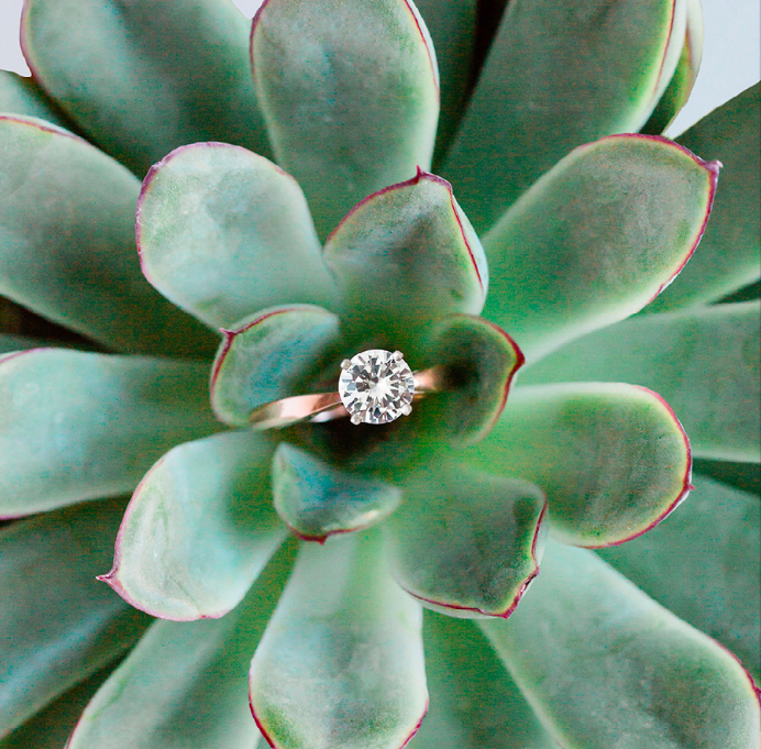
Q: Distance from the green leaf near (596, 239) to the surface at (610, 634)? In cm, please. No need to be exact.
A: 4 cm
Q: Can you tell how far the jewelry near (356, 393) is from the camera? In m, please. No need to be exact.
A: Depth: 0.11 m.
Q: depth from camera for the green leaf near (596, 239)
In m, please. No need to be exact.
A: It's 0.10 m away.
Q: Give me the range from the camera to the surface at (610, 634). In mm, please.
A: About 108 mm from the camera.
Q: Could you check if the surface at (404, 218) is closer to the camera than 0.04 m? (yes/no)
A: no
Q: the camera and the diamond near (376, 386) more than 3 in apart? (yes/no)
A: yes
